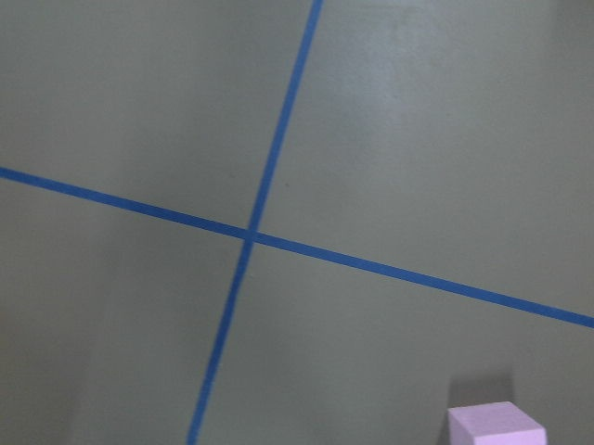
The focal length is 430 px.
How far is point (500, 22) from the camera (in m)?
0.43
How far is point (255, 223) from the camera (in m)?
0.41
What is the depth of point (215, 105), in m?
0.42
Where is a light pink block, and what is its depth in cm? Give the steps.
Pixel: (492, 424)
Edges: (449, 423), (537, 423)
Size in the image = 537 - 449 = 88 px
True size ~ 7.3 cm
Depth = focal length * true size / size in the image = 430 * 7.3 / 88 = 35.7 cm
